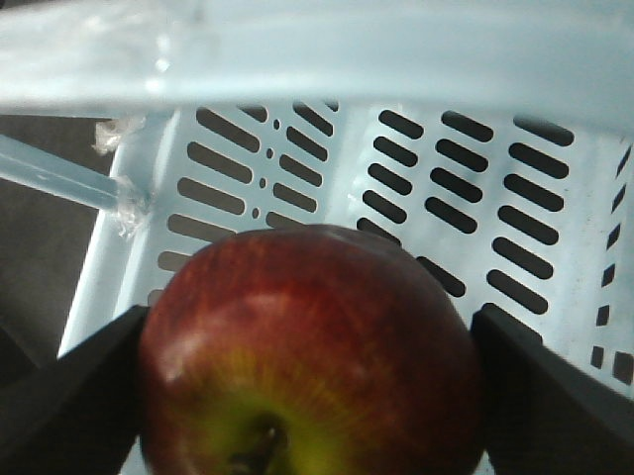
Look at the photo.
From the camera's point of view, is the slotted basket floor located at (475, 168) more than 60 cm away? (yes/no)
no
From the camera's point of view, is the spot at (367, 414) more than 4 cm away? (yes/no)
yes
From the camera's point of view, is the spot at (344, 20) more than 3 cm away? (yes/no)
yes
From the camera's point of view, is the spot at (92, 245) more than 40 cm away? (yes/no)
no
